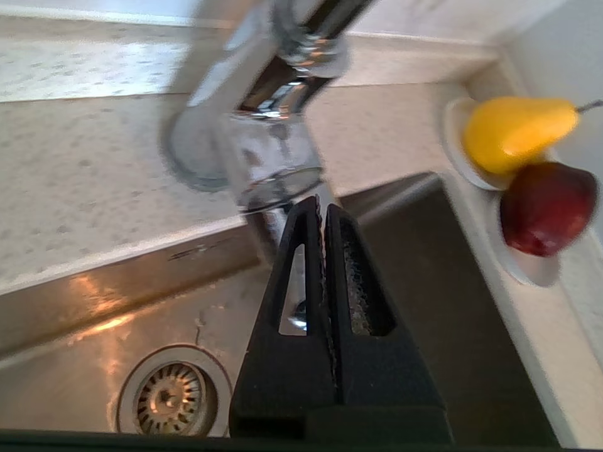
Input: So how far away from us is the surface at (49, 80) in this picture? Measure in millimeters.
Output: I'd say 196 mm.
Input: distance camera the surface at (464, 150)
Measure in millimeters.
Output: 436 mm or so.
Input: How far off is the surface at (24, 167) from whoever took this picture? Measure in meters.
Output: Somewhere near 0.187 m.
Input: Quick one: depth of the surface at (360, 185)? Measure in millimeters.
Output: Approximately 340 mm.
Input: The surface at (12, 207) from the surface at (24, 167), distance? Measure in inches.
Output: The distance is about 0.8 in.
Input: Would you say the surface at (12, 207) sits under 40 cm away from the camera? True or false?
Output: true
